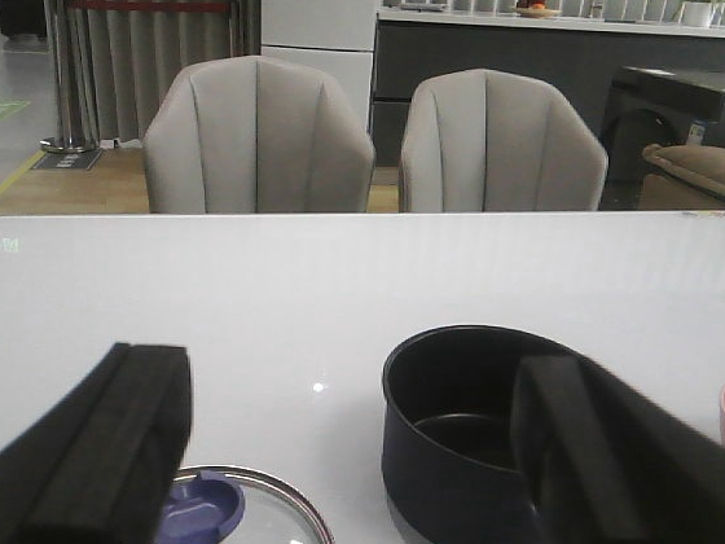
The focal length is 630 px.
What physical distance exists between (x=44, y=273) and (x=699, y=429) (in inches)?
27.60

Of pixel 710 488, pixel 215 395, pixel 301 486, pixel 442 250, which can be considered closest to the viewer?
pixel 710 488

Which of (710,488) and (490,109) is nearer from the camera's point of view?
(710,488)

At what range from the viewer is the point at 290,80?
4.586ft

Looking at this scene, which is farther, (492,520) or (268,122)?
(268,122)

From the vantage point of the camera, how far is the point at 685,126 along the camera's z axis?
2042mm

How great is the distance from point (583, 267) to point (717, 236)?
0.994ft

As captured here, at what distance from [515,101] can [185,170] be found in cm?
76.2

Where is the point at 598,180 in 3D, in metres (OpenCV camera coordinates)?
(0.522, -0.202, 1.407)

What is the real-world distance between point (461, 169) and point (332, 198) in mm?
313

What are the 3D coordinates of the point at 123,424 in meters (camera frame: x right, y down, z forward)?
(-0.032, 0.021, 0.088)

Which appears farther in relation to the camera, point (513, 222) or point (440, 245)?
point (513, 222)

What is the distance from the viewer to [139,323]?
663 millimetres

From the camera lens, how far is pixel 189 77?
134.5 cm

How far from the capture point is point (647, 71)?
88.98 inches

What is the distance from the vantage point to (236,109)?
1.383m

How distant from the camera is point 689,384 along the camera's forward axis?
63.1 cm

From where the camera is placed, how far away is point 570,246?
93.4 cm

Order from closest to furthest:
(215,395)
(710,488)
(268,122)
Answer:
1. (710,488)
2. (215,395)
3. (268,122)

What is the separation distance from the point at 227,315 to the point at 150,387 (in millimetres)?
605

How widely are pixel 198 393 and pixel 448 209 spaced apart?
3.285 feet

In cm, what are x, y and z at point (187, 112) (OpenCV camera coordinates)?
(-36.8, -33.6, 132.1)

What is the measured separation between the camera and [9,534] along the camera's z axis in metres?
0.067
